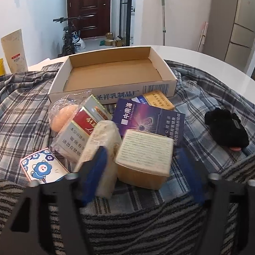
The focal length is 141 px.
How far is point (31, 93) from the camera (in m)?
0.26
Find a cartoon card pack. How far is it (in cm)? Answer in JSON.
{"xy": [42, 167], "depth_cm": 12.2}
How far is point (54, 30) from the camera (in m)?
1.83
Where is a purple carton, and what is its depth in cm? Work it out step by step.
Pixel: (150, 118)
Opposite edges: (112, 115), (183, 127)
Apparent span = √((183 - 112)² + (127 - 115)²) = 72 px
Real span ≈ 9.6 cm
Depth = focal length × real span / apparent span = 141 × 9.6 / 72 = 18.8 cm
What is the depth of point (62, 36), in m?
2.46
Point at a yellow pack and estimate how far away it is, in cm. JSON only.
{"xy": [158, 99], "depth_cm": 23.1}
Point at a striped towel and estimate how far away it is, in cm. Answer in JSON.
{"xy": [132, 221], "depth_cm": 10.4}
